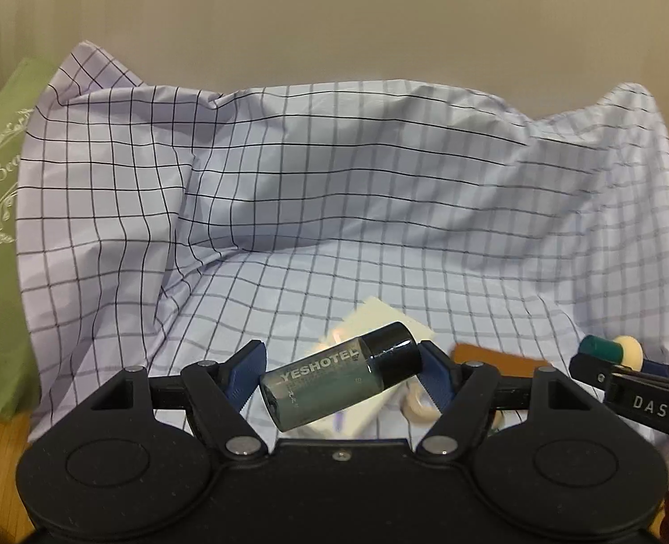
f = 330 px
Q1. what depth is the spot at pixel <447, 297> at
Give it in cm. Tell me briefly.
A1. Estimated at 45.0 centimetres.

Q2. Could you figure out which of the spot at pixel <323, 201> and the spot at pixel <106, 239> is farther away? Answer in a sentence.
A2. The spot at pixel <323, 201> lies farther out.

Q3. Length of the straight line joining the spot at pixel <447, 297> and the spot at pixel <560, 338> (cm)? Answer in a sentence.
A3. That's roughly 18.4 centimetres.

Q4. The spot at pixel <216, 139> or the spot at pixel <477, 253>: which one is farther away from the camera? Answer in a sentence.
A4. That's the spot at pixel <477, 253>.

Q5. Checking: how far is the spot at pixel <282, 320> from my camera right now (cm)? Answer in a sentence.
A5. I'd estimate 39.7 centimetres.

